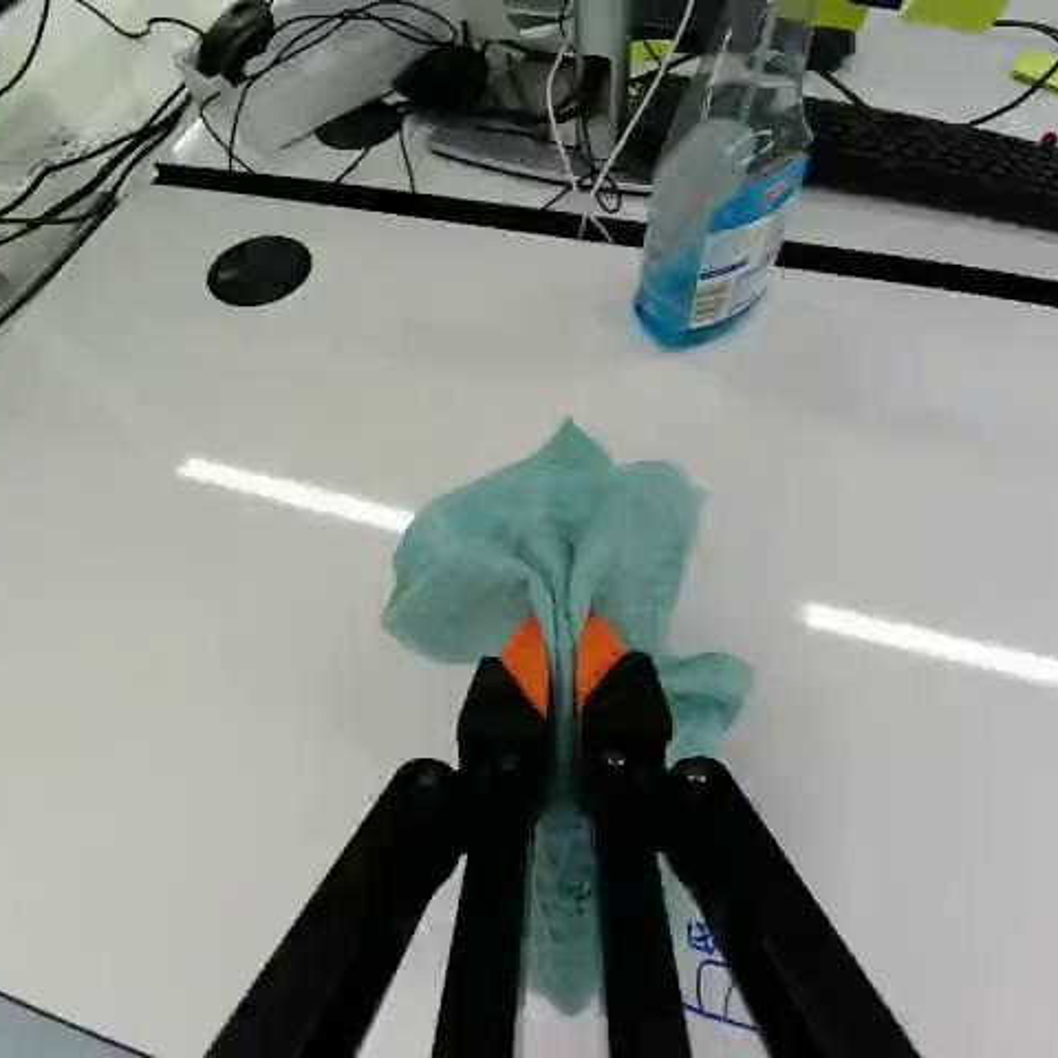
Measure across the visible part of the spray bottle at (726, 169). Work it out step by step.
True size ≈ 8.7 cm
Edges: (662, 148), (796, 192)
Size in pixels = √((796 − 662)² + (192 − 148)²) = 141 px
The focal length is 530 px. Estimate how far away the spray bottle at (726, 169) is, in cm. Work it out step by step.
Depth = focal length × true size ÷ size in pixels = 530 × 8.7 ÷ 141 = 32.7 cm
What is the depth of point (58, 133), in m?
0.582
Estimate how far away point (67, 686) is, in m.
0.289
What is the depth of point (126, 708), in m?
0.284
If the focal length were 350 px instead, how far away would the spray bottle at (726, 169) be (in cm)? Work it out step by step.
Depth = focal length × true size ÷ size in pixels = 350 × 8.7 ÷ 141 = 21.6 cm
